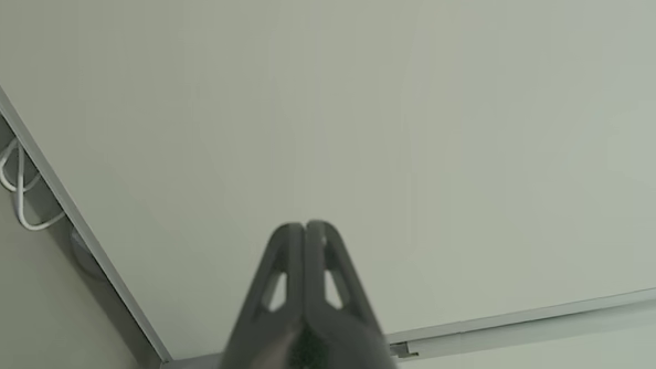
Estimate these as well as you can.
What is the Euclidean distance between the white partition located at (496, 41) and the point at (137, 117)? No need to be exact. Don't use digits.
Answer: Forty-six centimetres
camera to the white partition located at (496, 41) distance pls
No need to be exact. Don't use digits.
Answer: Sixty-five centimetres
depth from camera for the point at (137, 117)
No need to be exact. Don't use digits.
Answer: Seventy-one centimetres
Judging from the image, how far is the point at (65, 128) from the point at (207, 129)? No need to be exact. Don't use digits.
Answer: Nineteen centimetres
